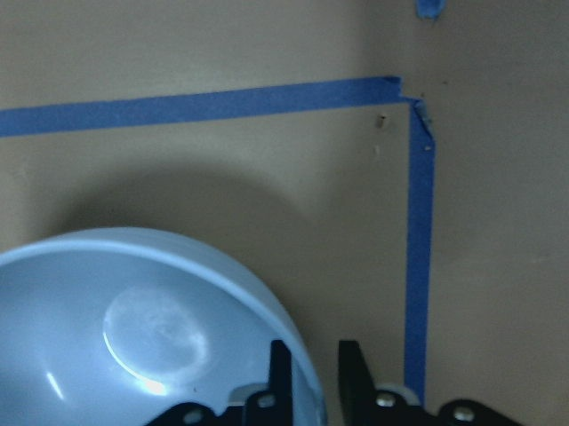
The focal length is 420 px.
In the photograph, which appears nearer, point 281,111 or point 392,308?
point 281,111

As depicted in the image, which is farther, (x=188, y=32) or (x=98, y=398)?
(x=98, y=398)

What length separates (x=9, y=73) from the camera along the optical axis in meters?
0.153

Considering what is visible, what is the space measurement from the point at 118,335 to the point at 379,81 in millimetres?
152

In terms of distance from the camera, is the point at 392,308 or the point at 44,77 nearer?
the point at 44,77

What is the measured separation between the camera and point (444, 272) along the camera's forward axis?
172 millimetres

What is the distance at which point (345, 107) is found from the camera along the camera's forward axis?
0.154 m

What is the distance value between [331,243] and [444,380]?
85mm

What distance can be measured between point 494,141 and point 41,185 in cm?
17.8

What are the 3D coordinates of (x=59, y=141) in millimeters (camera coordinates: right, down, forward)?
(-89, -27, 160)

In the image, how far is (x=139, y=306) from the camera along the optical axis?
17.7 centimetres

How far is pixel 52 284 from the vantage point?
164 mm

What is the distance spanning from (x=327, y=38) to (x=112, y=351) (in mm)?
159

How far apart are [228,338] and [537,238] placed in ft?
0.442

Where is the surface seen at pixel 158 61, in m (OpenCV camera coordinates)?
(-0.048, -0.055, 0.151)

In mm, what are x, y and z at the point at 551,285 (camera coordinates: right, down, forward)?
(109, 31, 173)

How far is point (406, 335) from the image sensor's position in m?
0.183

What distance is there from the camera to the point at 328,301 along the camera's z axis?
17.9cm

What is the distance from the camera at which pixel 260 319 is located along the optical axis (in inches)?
6.58

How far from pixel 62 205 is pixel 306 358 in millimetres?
115

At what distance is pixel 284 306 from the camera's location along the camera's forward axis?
0.601ft
